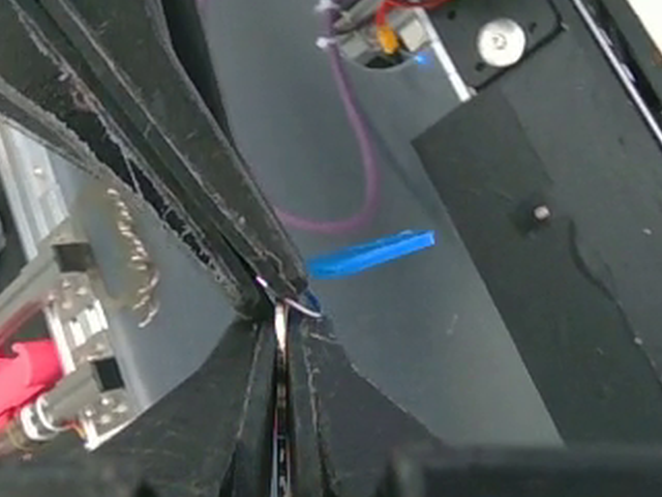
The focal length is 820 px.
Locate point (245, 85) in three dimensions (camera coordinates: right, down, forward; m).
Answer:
(-0.068, -0.128, 0.633)

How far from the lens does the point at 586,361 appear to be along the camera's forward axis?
1.571 feet

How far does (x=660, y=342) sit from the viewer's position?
0.454 m

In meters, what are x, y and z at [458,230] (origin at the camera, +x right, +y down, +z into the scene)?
(0.081, -0.012, 0.525)

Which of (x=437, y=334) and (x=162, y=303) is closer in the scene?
(x=437, y=334)

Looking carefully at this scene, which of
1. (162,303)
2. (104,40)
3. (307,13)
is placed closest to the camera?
(104,40)

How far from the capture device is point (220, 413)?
0.297 ft

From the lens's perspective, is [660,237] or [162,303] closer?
[660,237]

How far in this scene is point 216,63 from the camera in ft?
2.139

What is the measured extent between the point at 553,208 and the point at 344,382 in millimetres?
407

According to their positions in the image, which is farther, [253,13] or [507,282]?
[253,13]

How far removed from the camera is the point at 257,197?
0.117m

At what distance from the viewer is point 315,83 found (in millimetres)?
589

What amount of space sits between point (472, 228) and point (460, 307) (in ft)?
0.171

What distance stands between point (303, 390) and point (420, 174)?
449 mm

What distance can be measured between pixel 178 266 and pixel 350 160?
8.03 inches

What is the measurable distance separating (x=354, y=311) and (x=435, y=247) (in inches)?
3.18

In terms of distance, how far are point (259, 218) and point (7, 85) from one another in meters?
0.039

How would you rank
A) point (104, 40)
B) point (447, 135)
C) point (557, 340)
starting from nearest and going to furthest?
point (104, 40)
point (557, 340)
point (447, 135)

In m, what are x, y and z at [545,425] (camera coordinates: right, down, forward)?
(0.128, 0.106, 0.499)

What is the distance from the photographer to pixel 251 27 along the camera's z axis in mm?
625

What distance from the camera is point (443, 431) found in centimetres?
54.3

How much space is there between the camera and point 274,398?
0.388ft
